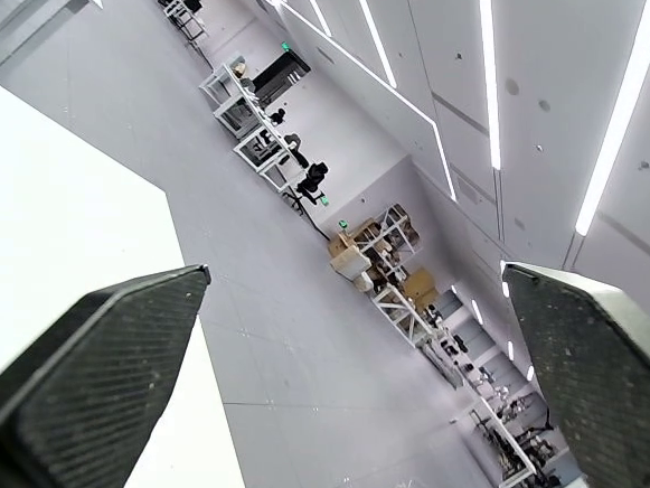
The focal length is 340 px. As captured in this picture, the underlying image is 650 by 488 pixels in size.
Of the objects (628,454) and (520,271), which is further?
(520,271)

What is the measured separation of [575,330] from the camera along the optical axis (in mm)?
64

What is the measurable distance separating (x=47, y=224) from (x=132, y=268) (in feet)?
0.371

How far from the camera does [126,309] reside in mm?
69

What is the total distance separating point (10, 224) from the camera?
0.403 metres

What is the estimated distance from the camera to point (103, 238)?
515mm

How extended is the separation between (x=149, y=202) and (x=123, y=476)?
2.336 feet

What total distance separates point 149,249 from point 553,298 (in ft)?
2.042

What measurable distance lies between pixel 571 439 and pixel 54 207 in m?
0.588

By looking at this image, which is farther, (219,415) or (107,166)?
(107,166)

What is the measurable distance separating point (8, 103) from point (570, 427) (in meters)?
0.758

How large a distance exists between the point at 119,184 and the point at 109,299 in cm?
68.9

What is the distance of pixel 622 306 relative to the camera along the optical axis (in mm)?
59

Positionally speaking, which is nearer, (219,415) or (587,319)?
(587,319)

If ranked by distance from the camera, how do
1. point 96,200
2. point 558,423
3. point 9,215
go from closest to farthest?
point 558,423 → point 9,215 → point 96,200

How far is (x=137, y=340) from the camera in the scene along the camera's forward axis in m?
0.072

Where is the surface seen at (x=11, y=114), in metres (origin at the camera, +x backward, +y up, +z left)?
(-0.535, 0.191, 0.464)

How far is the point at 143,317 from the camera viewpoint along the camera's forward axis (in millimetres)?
73

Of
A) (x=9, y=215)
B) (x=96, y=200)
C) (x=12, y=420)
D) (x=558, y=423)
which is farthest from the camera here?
(x=96, y=200)

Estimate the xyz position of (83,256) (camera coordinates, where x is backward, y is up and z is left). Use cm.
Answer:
(-45.9, -1.7, 31.0)

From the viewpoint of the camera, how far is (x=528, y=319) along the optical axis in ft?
0.263

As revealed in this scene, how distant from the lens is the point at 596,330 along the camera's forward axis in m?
0.059

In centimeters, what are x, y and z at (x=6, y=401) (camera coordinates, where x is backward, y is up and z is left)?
(-4.9, -2.2, 4.4)
